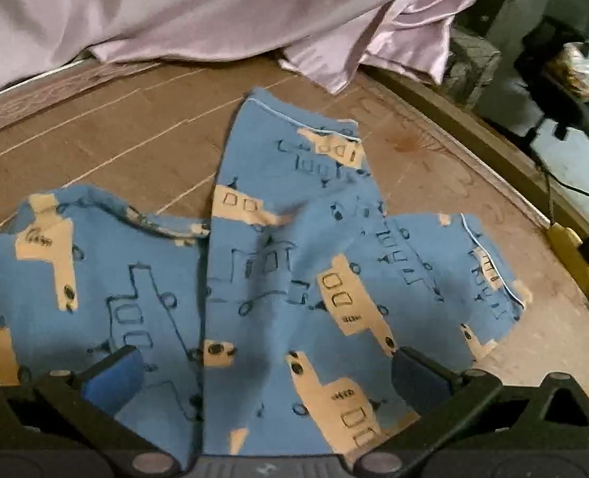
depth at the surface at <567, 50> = 103.7 cm.
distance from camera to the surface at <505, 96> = 149.0 cm.
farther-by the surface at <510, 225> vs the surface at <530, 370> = 15.3 cm.
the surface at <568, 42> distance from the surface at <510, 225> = 106.2 cm.
